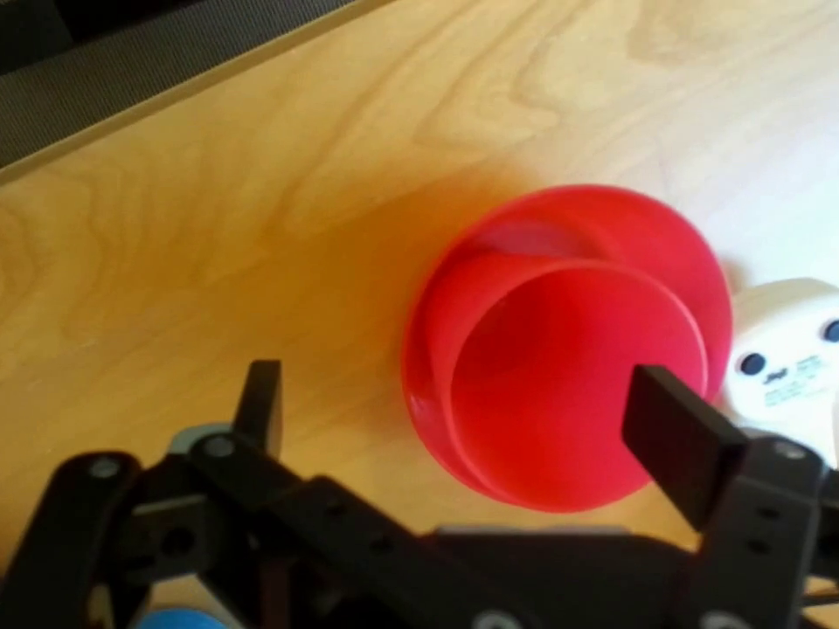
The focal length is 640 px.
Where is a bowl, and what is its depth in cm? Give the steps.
Location: (680, 252)
Opposite edges: (455, 476), (675, 212)
Span in pixels = √((675 − 455)² + (476 − 212)²) = 344 px
Actual span ≈ 11.4 cm
Depth = focal length × actual span / span in pixels = 640 × 11.4 / 344 = 21.2 cm
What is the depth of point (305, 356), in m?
0.267
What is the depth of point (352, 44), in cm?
23.8
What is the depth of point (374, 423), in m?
0.278
